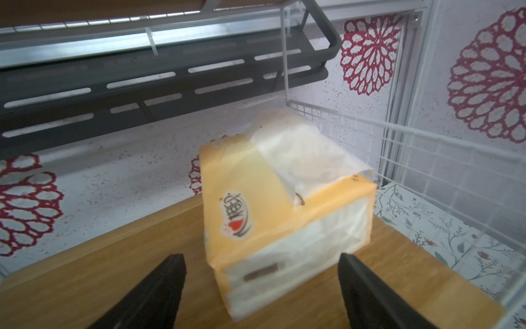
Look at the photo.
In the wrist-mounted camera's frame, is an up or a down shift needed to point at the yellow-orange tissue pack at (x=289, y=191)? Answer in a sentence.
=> Go up to aim at the yellow-orange tissue pack.
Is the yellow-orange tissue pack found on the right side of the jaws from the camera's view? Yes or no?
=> Yes.
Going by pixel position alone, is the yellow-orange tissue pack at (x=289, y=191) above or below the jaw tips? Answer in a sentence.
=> The yellow-orange tissue pack at (x=289, y=191) appears above the jaw tips in the photo.
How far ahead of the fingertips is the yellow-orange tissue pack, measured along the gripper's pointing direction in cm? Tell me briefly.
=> Estimated 3 cm.
